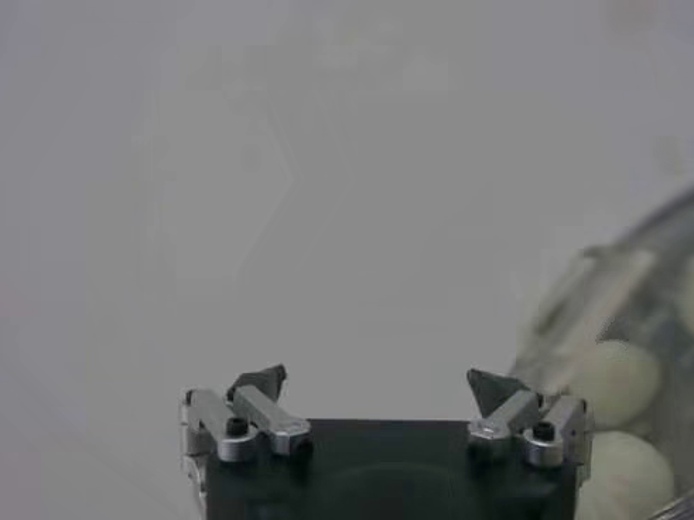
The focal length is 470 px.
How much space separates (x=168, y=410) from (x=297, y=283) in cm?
25.6

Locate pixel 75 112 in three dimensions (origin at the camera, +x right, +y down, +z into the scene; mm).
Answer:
(-410, -223, 709)

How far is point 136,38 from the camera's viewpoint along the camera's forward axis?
71.0 cm

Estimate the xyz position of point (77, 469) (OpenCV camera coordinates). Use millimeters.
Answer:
(-384, 298, 664)

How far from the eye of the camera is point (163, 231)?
68.7 centimetres

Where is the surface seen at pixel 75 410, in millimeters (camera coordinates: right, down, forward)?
(-390, 216, 673)

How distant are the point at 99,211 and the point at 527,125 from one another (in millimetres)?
638

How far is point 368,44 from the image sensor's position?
68.4cm

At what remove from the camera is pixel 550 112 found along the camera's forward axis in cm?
65.4

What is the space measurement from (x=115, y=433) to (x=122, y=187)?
355mm

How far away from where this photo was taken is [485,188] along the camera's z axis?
65.4 centimetres

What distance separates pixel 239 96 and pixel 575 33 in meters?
0.501

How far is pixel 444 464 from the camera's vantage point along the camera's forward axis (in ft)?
0.484

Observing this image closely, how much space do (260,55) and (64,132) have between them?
1.044 feet

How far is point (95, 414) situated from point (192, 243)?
0.921 ft

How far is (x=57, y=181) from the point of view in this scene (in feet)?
2.308

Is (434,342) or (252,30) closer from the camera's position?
(434,342)

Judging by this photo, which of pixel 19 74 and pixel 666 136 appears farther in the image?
pixel 19 74

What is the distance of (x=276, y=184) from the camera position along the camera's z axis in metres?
0.680

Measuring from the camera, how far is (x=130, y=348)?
2.216ft
